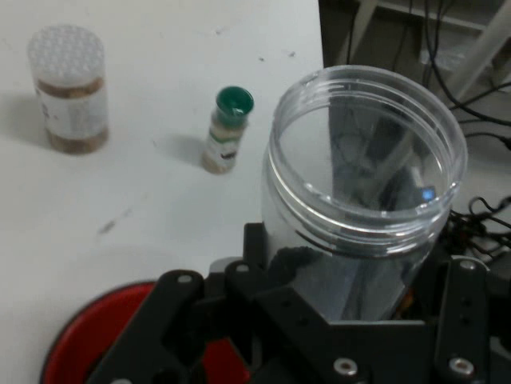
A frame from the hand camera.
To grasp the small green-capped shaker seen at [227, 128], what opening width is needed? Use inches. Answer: 1.4 inches
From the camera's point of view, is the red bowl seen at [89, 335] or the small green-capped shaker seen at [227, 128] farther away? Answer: the small green-capped shaker
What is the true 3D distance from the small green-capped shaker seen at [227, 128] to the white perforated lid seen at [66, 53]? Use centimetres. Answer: 15.6 centimetres
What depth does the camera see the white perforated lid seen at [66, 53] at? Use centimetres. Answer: 42.6 centimetres
